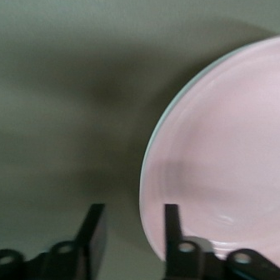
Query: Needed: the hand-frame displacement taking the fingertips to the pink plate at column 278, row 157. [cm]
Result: Right by 10.5 centimeters, then up by 1.2 centimeters, then forward by 8.3 centimeters
